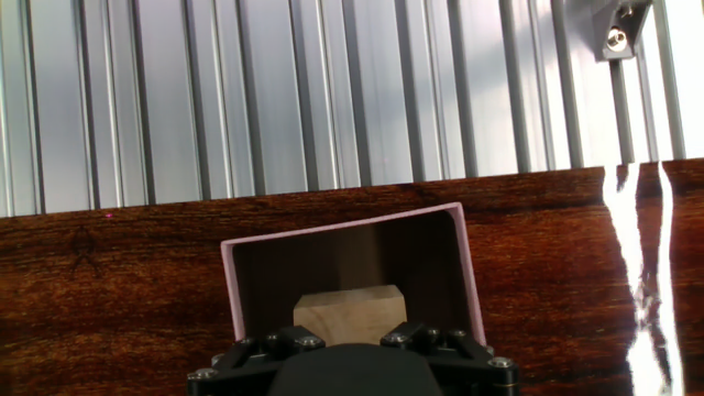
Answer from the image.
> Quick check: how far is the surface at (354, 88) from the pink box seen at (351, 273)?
about 5.5 inches
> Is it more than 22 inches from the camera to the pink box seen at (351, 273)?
nope
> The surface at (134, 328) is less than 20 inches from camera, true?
yep
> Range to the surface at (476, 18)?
about 15.2 inches
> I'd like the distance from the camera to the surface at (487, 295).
about 14.7 inches
